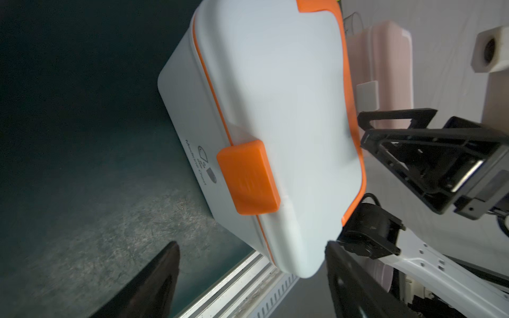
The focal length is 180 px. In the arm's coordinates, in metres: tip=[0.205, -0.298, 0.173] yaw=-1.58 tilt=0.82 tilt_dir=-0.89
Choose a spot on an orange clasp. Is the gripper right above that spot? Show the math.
Orange clasp: pixel (248, 176)
Going straight down, the gripper lands at: (167, 200)
Gap right in the image ≈ 0.017 m
Gap up in the image ≈ 0.036 m
Image right, in the arm's axes = (cos(yaw), sin(yaw)) = (cos(-1.58), sin(-1.58)) = (-0.009, -1.000)
Image up, in the arm's axes = (-sin(yaw), cos(yaw)) = (1.000, -0.009)
Move = gap right · image right + gap up · image up = 0.017 · (-0.009, -1.000) + 0.036 · (1.000, -0.009) = (0.036, -0.017) m
Target = tip + move = (0.205, -0.298) + (0.036, -0.017) = (0.241, -0.315) m
Length of the move = √(0.036² + (-0.017)²) = 0.040 m
Lined up (within 0.02 m)? 0.040 ≥ 0.02, so no
